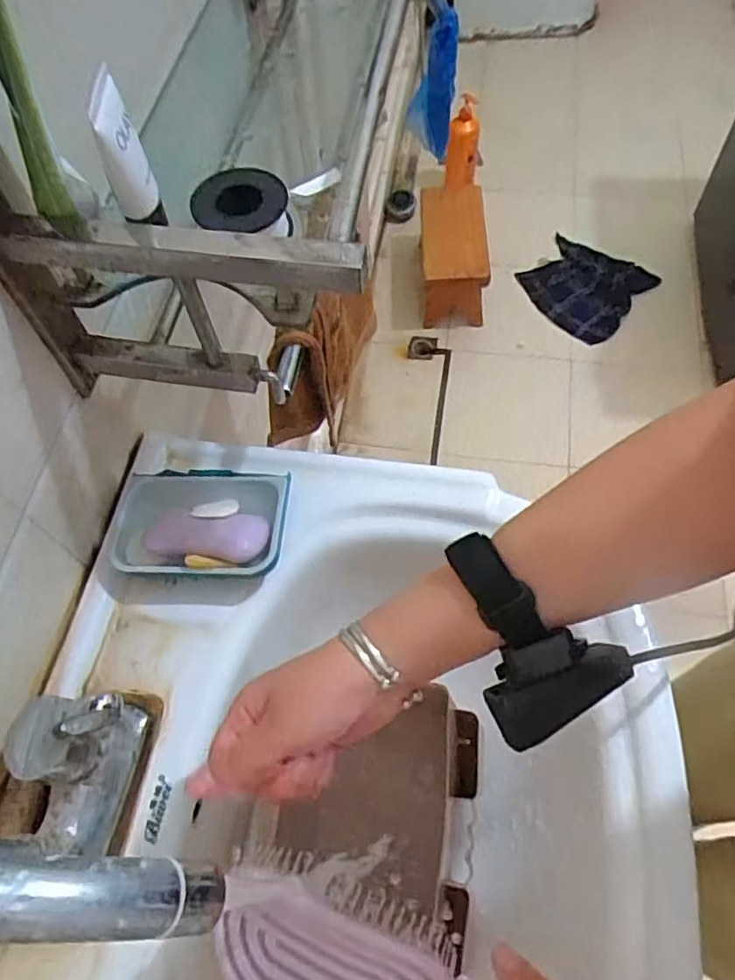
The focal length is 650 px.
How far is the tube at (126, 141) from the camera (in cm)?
38.3
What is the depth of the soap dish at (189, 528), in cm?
52.8
